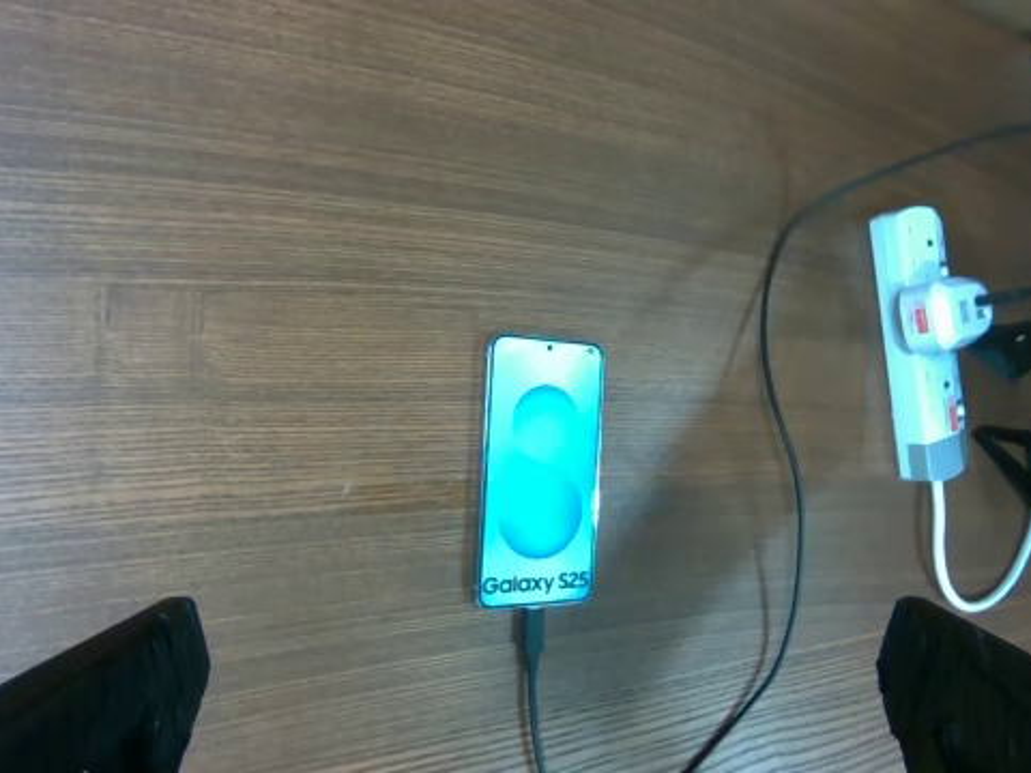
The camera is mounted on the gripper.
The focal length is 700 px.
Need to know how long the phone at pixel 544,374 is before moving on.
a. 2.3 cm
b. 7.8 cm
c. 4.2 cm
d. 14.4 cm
d
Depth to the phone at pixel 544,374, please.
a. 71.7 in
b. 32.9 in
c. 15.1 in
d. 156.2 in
c
